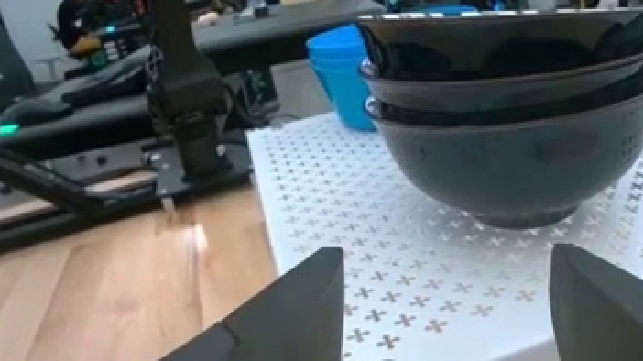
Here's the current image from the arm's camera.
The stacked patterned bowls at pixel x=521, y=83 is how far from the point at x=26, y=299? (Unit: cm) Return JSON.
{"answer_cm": 57.5}
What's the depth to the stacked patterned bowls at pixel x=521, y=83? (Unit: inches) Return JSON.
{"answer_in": 6.9}
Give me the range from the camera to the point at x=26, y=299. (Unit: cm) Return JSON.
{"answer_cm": 61.2}
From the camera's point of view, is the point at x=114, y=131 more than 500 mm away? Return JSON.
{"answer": true}
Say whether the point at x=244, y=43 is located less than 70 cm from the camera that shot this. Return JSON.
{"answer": false}
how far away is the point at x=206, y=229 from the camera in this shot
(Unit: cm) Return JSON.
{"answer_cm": 66.5}
